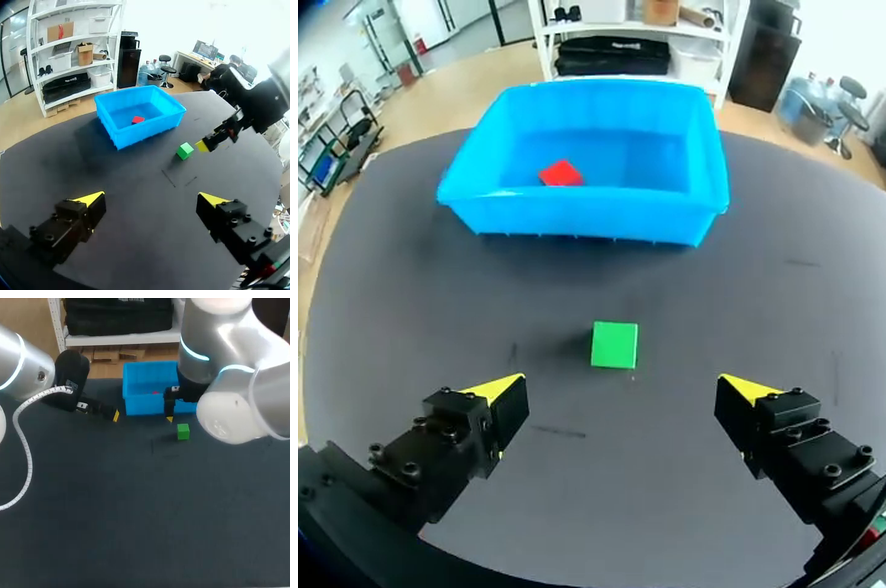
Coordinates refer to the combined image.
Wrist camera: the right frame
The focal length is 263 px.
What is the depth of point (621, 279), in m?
0.217
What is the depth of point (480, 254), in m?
0.222
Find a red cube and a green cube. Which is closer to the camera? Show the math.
Red cube: pixel (559, 173), depth ≈ 21.3 cm
Green cube: pixel (613, 344), depth ≈ 17.2 cm
Compare the depths: 17.2 < 21.3
Closer: green cube
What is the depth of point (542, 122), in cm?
25.4
